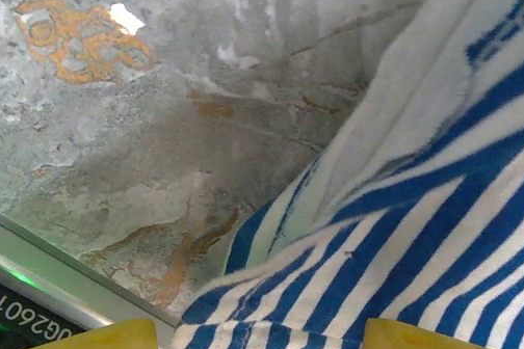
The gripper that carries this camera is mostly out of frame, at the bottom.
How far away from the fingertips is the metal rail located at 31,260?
66 millimetres away.
